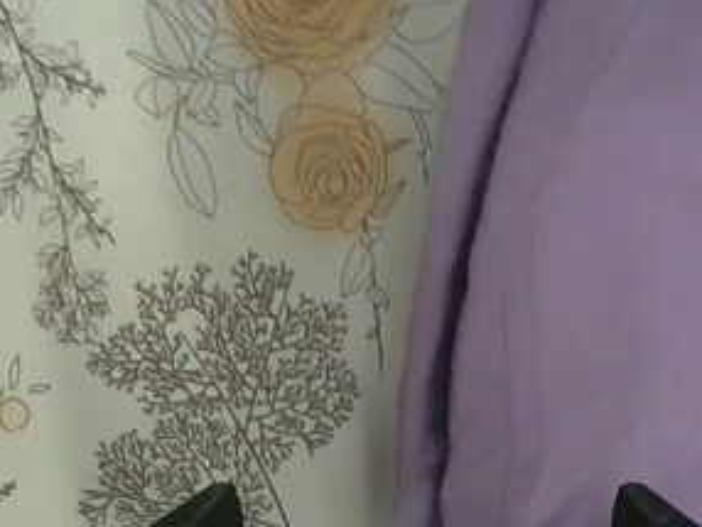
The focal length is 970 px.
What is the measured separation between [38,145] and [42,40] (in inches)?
0.92

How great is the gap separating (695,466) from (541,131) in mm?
78

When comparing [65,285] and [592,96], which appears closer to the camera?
[592,96]

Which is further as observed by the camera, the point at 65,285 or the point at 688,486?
the point at 65,285

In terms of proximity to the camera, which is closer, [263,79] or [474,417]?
[474,417]

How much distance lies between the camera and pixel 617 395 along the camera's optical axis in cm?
19.7

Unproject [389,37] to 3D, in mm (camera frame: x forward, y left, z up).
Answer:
(216, -9, 48)

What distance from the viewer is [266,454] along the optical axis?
21.2 centimetres

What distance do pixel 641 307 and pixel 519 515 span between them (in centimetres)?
5.1

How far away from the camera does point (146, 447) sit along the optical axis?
0.710 feet

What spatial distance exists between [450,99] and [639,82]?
39 millimetres

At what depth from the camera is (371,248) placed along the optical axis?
0.212 m

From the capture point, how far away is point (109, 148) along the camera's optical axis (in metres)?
0.224

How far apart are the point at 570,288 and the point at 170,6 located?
0.353 ft

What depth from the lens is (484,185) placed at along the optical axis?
20.4cm

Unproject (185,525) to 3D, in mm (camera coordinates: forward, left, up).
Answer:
(121, 21, -33)

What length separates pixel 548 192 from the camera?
20.1 centimetres

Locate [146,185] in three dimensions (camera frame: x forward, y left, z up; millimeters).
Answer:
(221, 45, 17)

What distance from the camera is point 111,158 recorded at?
22.3 cm

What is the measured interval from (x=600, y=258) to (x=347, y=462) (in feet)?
0.229

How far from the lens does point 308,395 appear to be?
0.212 meters
